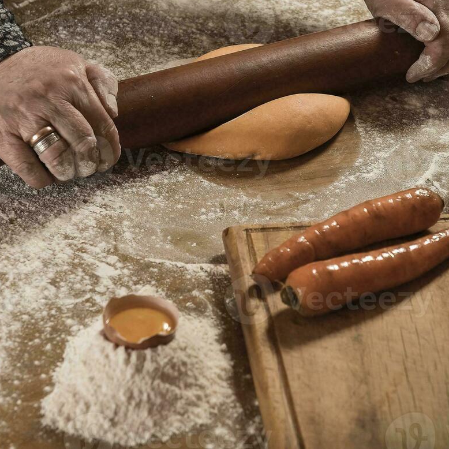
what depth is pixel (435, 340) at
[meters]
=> 0.652m.
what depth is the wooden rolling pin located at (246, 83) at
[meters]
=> 0.846m.
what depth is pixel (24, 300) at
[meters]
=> 0.690m.
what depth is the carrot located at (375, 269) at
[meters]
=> 0.674m.
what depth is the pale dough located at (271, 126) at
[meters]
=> 0.825m.
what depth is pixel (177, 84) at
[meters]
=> 0.824m.
